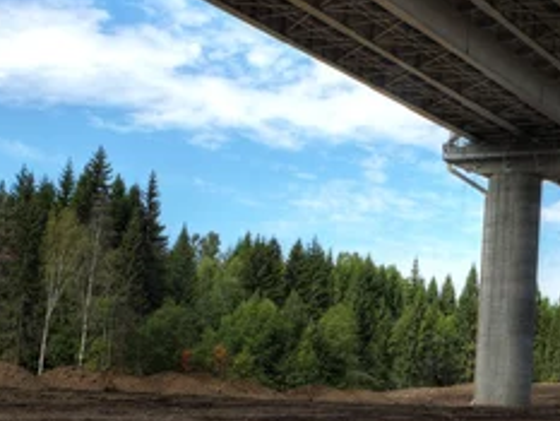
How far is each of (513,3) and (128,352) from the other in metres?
55.7

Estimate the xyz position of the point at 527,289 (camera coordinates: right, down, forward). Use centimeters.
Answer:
(1062, 342, 3970)

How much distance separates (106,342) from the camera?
71.8m

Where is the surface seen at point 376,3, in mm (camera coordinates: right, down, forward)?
(2917, -6223, 28561)

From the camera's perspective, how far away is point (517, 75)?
34742mm

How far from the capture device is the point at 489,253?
40963 mm

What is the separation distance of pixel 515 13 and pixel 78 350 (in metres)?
52.6

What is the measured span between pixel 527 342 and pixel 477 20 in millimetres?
15026

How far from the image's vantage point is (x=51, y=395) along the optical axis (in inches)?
1188

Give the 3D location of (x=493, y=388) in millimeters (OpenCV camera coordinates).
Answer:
(9047, 7570, 39337)

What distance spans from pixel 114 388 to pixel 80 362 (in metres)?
32.4

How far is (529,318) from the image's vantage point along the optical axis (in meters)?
39.8

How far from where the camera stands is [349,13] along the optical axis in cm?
3038

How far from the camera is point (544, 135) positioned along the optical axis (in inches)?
1606

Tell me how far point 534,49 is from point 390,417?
528 inches

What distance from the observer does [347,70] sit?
34.9 meters

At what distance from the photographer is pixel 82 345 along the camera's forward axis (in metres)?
67.1
